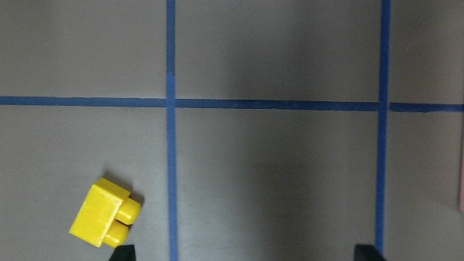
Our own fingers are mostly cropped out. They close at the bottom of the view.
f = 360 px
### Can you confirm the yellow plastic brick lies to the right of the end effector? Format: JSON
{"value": false}

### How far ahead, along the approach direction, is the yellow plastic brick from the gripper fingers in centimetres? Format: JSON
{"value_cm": 22.0}

